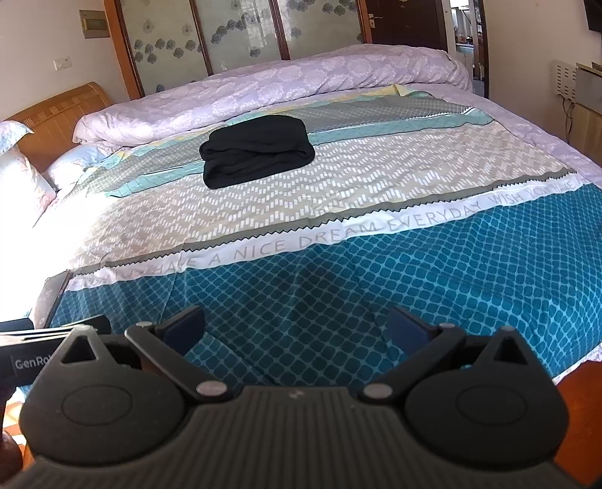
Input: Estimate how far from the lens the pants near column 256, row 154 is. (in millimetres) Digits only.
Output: 491
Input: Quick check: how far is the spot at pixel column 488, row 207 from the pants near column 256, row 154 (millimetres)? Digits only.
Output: 391
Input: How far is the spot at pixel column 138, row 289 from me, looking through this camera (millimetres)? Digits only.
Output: 307
